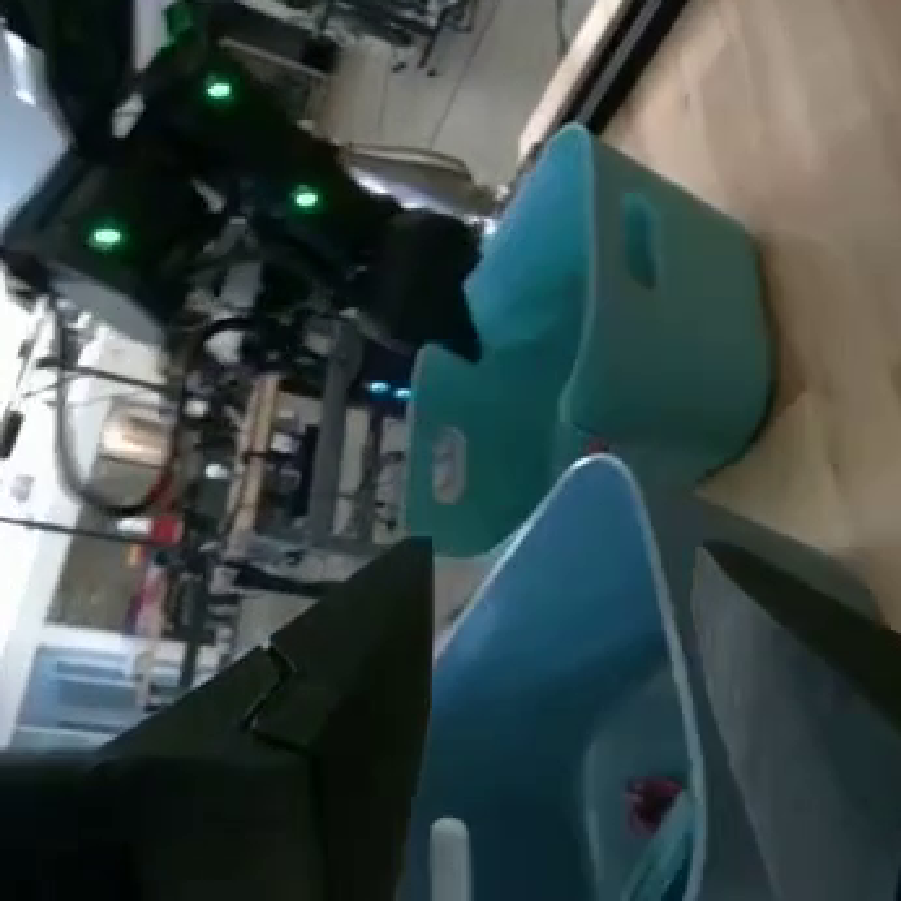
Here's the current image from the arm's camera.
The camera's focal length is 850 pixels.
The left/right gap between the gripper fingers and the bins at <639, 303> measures 5.3 cm right.
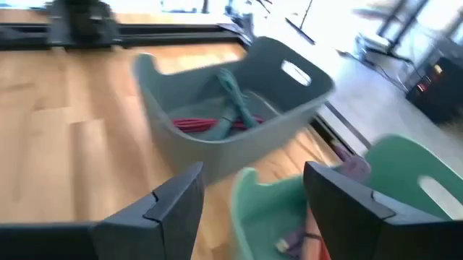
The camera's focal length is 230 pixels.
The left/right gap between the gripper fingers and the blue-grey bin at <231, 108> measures 1.9 cm left.
